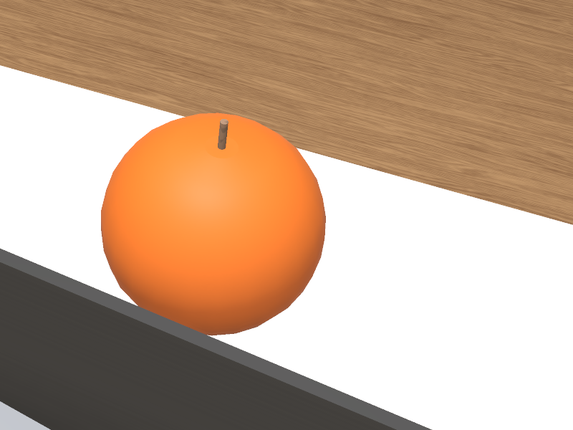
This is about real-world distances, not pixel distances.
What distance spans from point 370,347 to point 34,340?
0.123 metres

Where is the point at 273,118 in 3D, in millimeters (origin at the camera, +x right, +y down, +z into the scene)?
(-16, -119, 1508)

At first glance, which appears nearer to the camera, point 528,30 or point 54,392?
point 54,392

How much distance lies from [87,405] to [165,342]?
0.155ft

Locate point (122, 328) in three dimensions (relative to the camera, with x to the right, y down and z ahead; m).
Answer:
(-0.042, 0.029, 0.314)

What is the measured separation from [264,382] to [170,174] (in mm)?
87

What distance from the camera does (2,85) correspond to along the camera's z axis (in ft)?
1.583

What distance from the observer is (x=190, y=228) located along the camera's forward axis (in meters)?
0.360

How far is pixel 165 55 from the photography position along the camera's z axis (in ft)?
5.158

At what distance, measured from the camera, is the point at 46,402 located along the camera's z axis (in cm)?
35.3

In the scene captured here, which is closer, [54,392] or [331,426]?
[331,426]

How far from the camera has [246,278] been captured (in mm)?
365

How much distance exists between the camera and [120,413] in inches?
13.39

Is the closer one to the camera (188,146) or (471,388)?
(188,146)

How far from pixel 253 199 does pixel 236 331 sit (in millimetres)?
48

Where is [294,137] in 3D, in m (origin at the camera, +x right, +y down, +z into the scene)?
(0.009, -0.095, 1.488)

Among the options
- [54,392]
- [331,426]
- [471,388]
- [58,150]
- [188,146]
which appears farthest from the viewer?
[58,150]

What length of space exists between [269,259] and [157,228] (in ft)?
0.113

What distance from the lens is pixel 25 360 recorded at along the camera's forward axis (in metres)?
0.343

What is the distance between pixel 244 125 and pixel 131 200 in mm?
43

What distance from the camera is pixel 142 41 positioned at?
1587 mm

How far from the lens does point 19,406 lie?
360 millimetres

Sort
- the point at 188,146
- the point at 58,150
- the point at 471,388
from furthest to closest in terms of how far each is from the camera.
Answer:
1. the point at 58,150
2. the point at 471,388
3. the point at 188,146
